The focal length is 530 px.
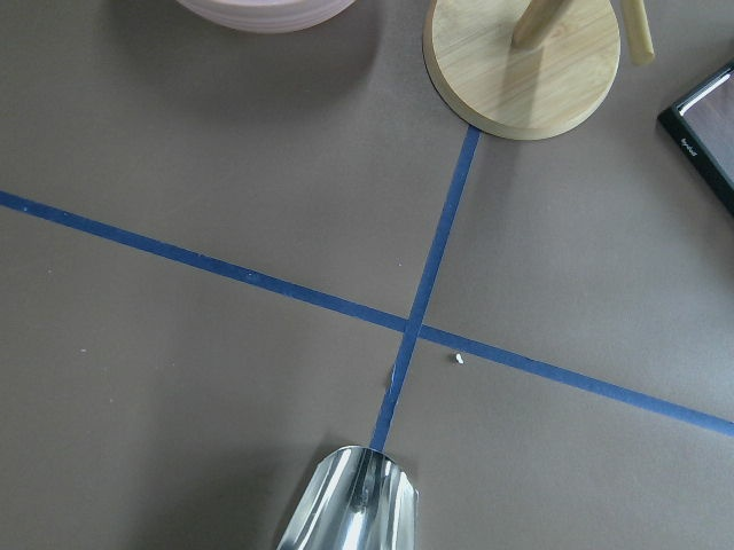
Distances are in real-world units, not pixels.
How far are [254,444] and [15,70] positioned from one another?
12.51 inches

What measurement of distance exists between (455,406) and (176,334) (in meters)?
0.203

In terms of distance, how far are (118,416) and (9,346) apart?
0.089 meters

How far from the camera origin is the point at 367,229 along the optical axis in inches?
15.16

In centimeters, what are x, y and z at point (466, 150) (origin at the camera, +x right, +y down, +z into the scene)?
(7.3, -9.2, 39.6)

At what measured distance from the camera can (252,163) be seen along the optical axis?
385 millimetres

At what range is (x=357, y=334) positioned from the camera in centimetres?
37.7

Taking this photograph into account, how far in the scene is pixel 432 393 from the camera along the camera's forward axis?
37.7 cm

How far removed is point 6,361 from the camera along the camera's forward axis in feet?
1.185

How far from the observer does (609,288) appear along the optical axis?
39.2 cm

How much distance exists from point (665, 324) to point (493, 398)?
141 millimetres

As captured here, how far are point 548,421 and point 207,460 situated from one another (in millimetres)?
241

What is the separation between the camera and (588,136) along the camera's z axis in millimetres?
403

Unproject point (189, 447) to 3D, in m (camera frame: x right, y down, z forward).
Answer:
(-0.122, 0.119, 0.363)

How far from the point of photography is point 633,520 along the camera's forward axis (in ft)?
1.235

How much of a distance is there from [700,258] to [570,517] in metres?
0.214

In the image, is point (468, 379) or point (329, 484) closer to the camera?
point (329, 484)

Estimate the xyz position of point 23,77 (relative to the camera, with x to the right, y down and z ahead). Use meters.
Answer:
(-0.249, -0.141, 0.380)

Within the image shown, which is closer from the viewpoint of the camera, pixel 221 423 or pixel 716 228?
pixel 221 423

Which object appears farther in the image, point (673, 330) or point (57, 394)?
point (673, 330)

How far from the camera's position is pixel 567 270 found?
391 millimetres
